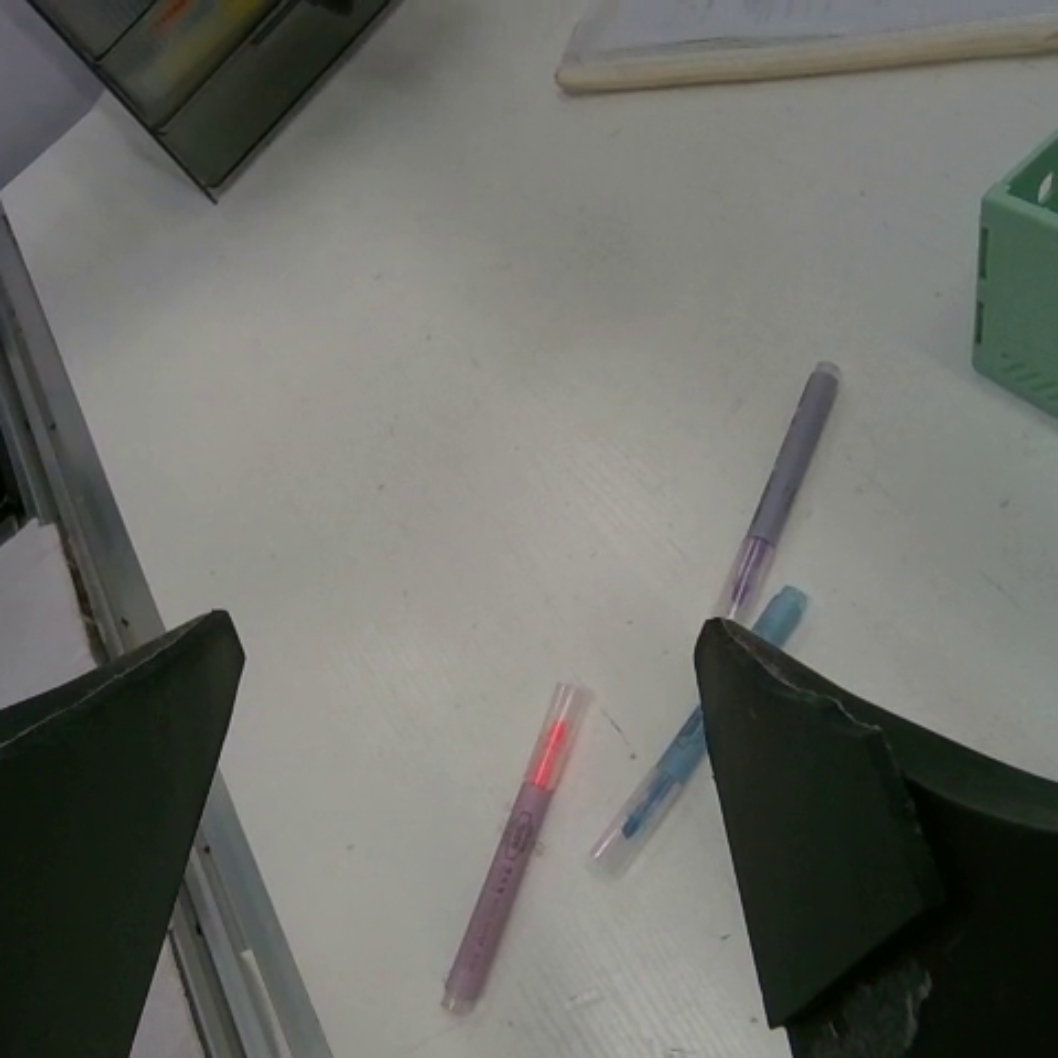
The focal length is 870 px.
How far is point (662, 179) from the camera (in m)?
0.43
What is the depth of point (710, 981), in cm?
27.4
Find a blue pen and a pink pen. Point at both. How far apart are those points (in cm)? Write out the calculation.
Blue pen: pixel (662, 787), depth ≈ 30.1 cm
Pink pen: pixel (466, 981), depth ≈ 29.9 cm
Difference across the image ≈ 9.6 cm
Depth difference = 30.1 − 29.9 = 0.2 cm
Straight-line distance = √(difference across the image² + depth difference²) = √(9.6² + 0.2²) = 9.6 cm
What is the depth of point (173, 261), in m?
0.59
